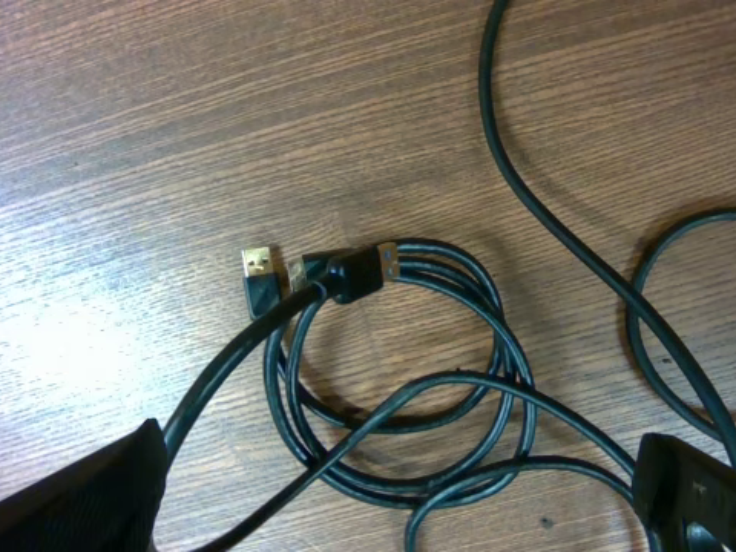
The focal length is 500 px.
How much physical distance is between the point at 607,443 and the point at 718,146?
0.14 m

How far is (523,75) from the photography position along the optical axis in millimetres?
213

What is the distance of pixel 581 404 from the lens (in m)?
0.22

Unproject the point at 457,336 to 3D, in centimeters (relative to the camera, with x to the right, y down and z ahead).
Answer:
(4.1, 2.7, 22.1)

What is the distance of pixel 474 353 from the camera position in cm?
22.1

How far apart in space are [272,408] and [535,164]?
0.16 metres

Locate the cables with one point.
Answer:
(423, 381)

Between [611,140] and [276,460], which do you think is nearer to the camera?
[611,140]

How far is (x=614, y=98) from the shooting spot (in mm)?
209

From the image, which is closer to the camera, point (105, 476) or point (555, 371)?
point (105, 476)

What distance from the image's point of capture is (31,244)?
0.24 m

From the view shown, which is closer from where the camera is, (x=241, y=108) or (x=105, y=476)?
(x=105, y=476)

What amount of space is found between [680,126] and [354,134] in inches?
5.64

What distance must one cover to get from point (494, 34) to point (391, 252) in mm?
107

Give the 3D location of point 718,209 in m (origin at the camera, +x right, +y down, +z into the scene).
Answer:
(0.154, -0.029, 0.206)

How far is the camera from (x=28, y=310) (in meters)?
0.24

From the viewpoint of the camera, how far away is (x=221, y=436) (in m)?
0.23

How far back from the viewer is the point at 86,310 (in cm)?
23.9

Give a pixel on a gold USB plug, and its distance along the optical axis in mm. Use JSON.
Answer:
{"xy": [262, 278], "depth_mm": 222}
